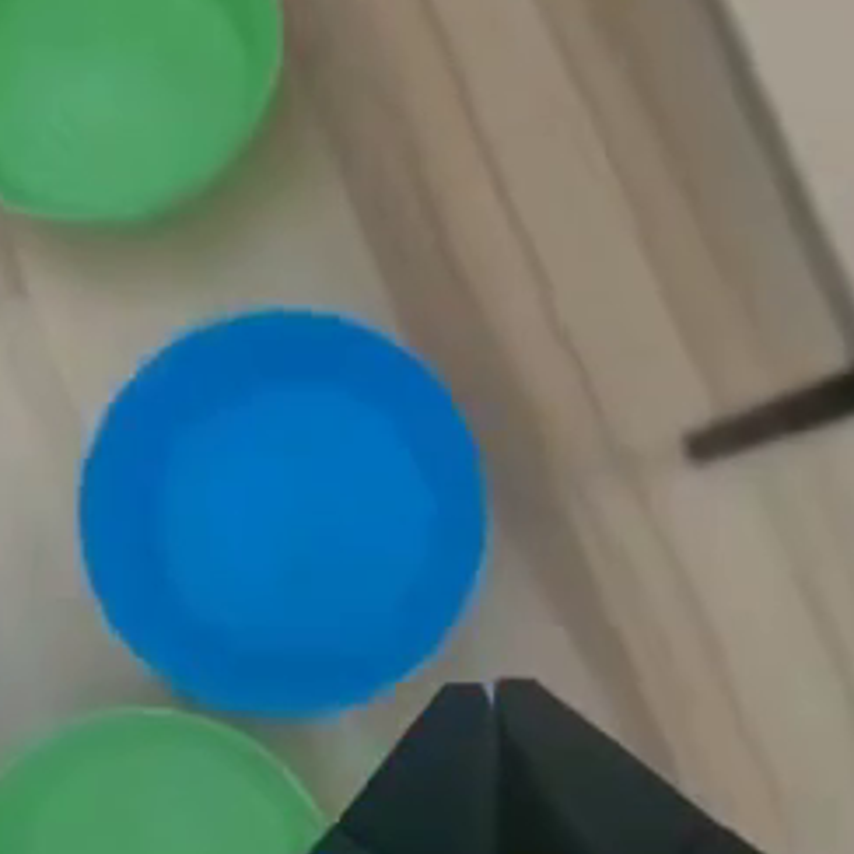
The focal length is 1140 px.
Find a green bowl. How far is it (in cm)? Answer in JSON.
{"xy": [89, 40], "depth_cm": 37.5}
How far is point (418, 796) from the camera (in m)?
0.078
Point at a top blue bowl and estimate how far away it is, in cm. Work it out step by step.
Location: (281, 516)
Opposite edges: (82, 514), (484, 514)
Size in pixels = 484 − 82 = 402 px
Actual size ≈ 12.1 cm
Depth = focal length × actual size ÷ size in pixels = 1140 × 12.1 ÷ 402 = 34.3 cm
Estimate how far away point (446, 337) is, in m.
0.383
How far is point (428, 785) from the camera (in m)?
0.080
